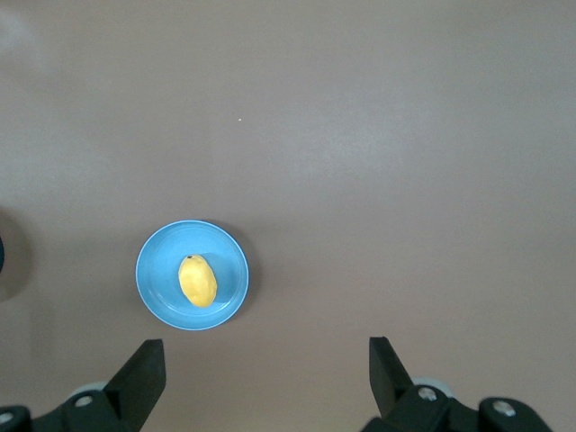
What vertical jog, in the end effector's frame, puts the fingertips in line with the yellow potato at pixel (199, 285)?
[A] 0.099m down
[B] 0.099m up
A

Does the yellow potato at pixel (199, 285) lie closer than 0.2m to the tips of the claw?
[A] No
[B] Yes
A

